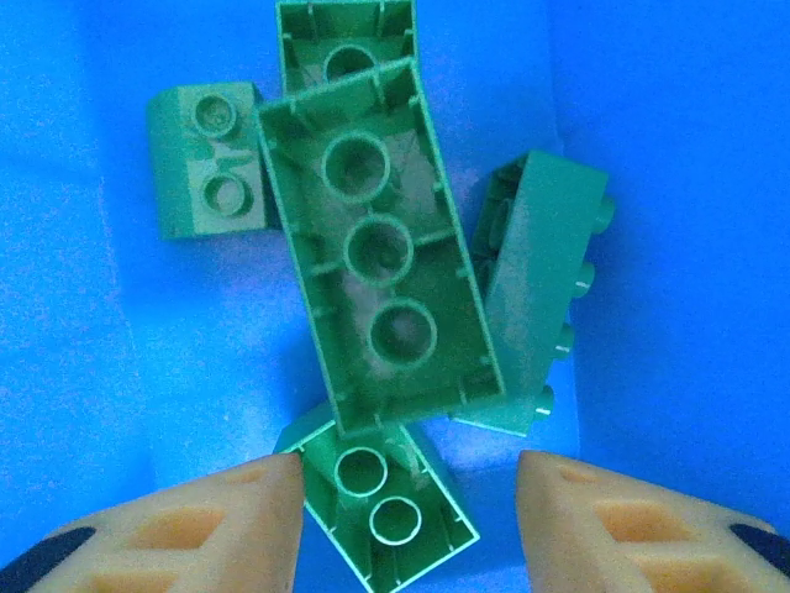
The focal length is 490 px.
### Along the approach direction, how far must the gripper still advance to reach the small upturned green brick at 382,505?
2.4 centimeters

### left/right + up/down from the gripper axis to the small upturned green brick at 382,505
0.7 centimeters left / 3.4 centimeters down

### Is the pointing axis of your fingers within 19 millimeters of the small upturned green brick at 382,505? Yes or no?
No

